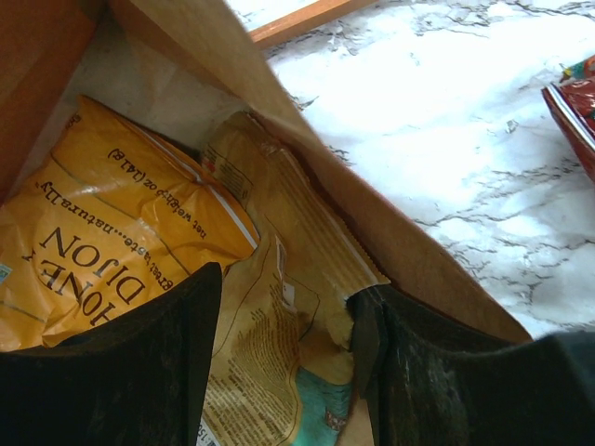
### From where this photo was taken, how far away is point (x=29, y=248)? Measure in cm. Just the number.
22.6

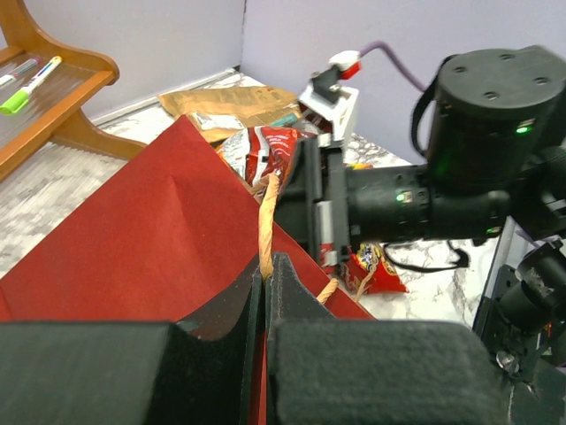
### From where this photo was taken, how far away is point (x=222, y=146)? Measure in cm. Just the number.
57.3

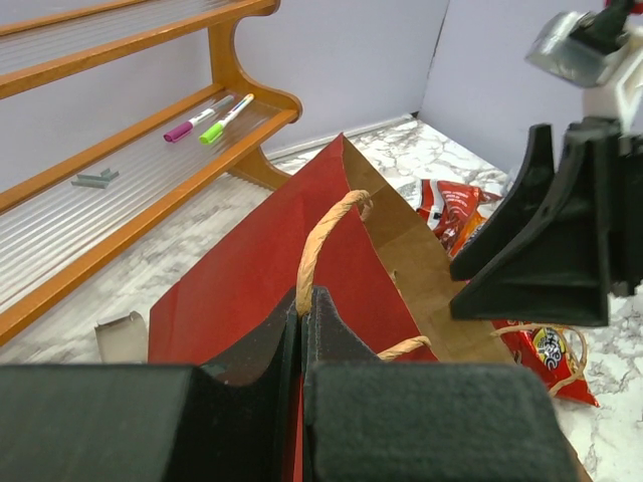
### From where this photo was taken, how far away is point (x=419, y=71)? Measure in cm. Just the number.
88.2

